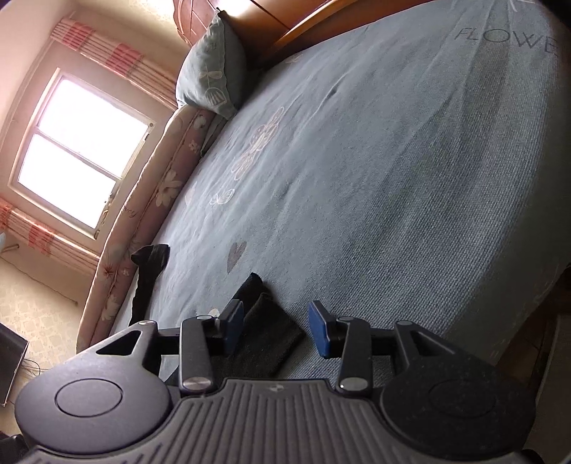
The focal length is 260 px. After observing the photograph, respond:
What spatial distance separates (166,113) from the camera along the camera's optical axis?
1920mm

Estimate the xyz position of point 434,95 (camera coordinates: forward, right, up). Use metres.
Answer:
(0.134, 0.106, 0.099)

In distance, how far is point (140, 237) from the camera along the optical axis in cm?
100.2

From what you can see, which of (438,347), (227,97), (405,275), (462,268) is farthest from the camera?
(227,97)

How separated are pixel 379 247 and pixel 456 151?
0.229 ft

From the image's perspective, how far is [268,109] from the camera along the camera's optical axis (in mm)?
472

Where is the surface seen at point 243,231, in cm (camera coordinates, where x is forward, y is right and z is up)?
(29.3, -3.8, 1.2)

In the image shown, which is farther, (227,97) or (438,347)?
(227,97)

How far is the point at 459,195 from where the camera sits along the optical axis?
0.104 metres

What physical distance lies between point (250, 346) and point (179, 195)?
0.849 metres

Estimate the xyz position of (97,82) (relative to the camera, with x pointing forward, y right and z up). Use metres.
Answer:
(1.540, -1.538, 1.367)

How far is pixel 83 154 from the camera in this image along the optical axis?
1848 mm

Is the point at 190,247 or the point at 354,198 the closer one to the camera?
the point at 354,198

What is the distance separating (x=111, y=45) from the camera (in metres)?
1.359

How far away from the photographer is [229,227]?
1.108 ft

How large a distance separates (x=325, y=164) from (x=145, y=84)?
2185mm

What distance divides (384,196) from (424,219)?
0.112 ft

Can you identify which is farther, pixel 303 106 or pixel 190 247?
pixel 190 247

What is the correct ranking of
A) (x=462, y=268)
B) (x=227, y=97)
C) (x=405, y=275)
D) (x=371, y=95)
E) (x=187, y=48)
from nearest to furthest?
(x=462, y=268) < (x=405, y=275) < (x=371, y=95) < (x=227, y=97) < (x=187, y=48)

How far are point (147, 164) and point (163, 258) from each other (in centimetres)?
55.3

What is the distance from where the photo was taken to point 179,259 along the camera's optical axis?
1.605ft

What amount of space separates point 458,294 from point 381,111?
15.3cm

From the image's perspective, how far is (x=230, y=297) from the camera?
253mm
